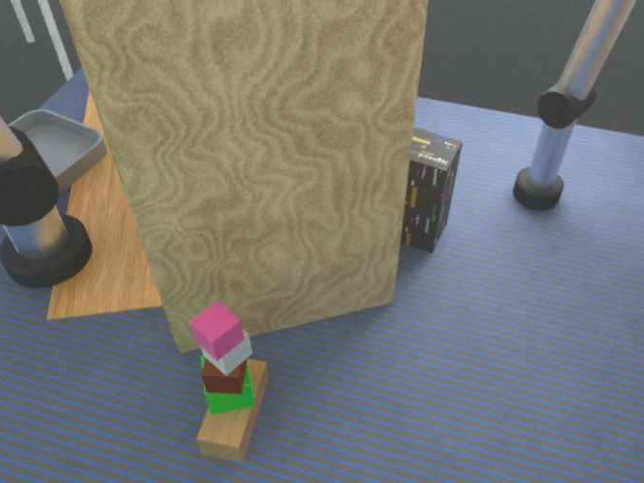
Does the gap between the lens and the spot at pixel (509, 132) exceed 500 mm? Yes or no? Yes.
Tell me the distance from the camera to the cube @ (217, 330). Tell me briefly. About 568 mm.
Identify the one closer to the camera: the spot at pixel (242, 448) or the spot at pixel (305, 56). Tell me briefly. Pretty sure it's the spot at pixel (305, 56).
